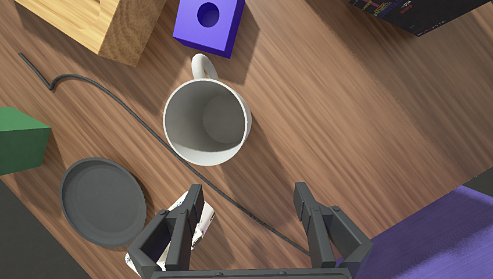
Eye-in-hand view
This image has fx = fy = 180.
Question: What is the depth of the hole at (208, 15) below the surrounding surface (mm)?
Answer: 15

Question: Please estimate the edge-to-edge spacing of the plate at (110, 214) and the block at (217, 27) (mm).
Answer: 181

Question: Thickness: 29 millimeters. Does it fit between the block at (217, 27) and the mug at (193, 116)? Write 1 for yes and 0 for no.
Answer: 0

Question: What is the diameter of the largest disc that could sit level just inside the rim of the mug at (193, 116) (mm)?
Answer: 70

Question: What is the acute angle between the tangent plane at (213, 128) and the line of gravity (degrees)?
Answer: 90

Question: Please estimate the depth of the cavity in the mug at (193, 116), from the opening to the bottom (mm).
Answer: 78

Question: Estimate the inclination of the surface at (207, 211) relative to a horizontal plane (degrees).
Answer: 90

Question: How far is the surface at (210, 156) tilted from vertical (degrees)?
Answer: 2

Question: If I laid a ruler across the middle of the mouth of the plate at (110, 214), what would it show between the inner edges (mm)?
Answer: 130

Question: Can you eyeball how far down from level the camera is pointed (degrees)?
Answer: 79

